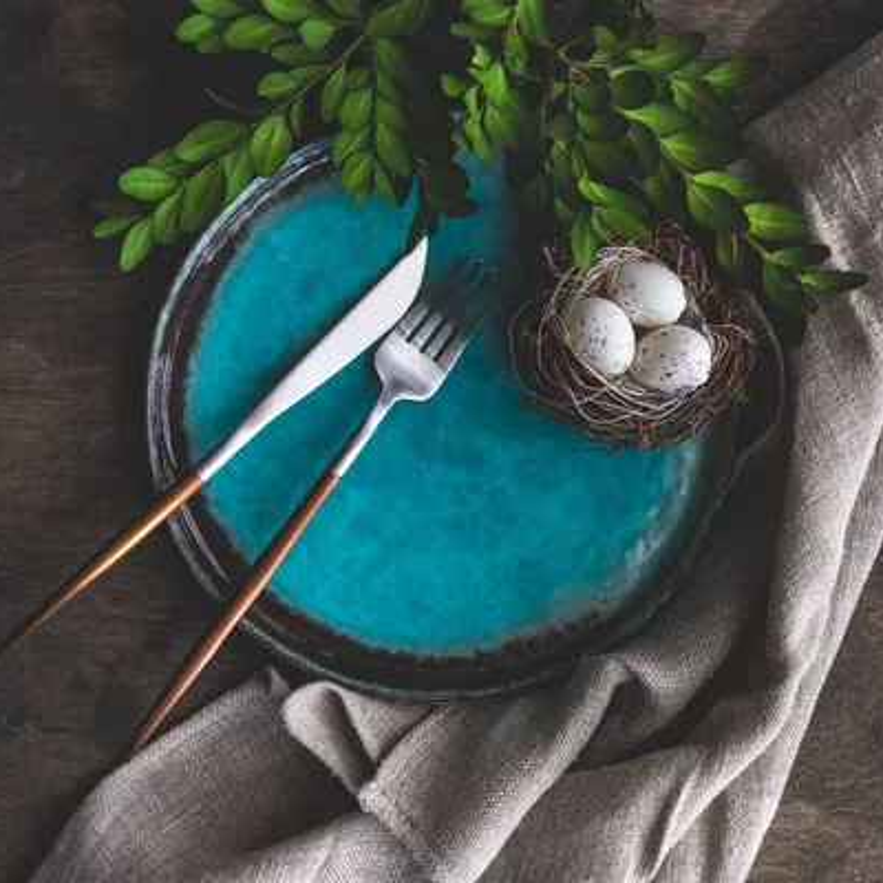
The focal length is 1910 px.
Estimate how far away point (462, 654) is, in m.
0.742
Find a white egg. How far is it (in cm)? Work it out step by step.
Pixel: (672, 360)
Edge pixels: (632, 367), (709, 352)
Span in pixels = sqrt((709 - 632)^2 + (367 - 352)^2) = 78 px
Actual span ≈ 2.8 cm
Distance = focal length * actual span / span in pixels = 1910 * 2.8 / 78 = 68.6 cm
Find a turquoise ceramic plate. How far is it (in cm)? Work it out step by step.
Pixel: (429, 486)
Edge pixels: (182, 270), (614, 641)
Span in pixels = sqrt((614 - 182)^2 + (641 - 270)^2) = 569 px
Actual span ≈ 22.0 cm
Distance = focal length * actual span / span in pixels = 1910 * 22.0 / 569 = 73.8 cm
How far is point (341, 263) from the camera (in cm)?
73.7
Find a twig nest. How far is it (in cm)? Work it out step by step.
Pixel: (634, 343)
Edge pixels: (517, 336), (756, 349)
Span in pixels = sqrt((756 - 517)^2 + (349 - 336)^2) = 239 px
Actual span ≈ 8.6 cm
Distance = focal length * actual span / span in pixels = 1910 * 8.6 / 239 = 68.7 cm
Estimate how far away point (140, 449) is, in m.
0.744
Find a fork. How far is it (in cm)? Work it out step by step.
Pixel: (400, 380)
Edge pixels: (126, 756), (484, 266)
Span in pixels = sqrt((484 - 126)^2 + (756 - 266)^2) = 607 px
Actual span ≈ 22.9 cm
Distance = focal length * actual span / span in pixels = 1910 * 22.9 / 607 = 72.1 cm
